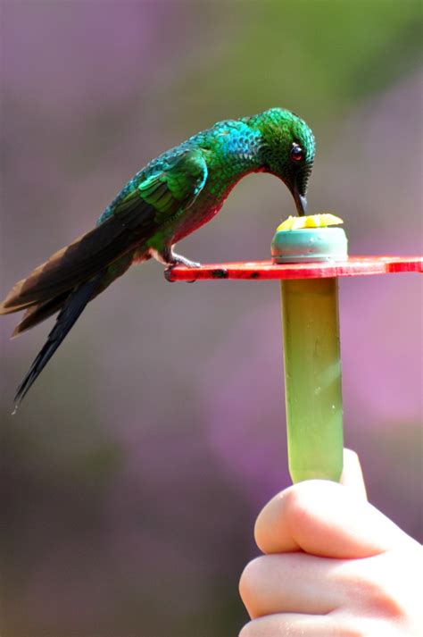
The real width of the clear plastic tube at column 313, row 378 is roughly 1.4 centimeters.
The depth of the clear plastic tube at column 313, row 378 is 29.8 centimeters.
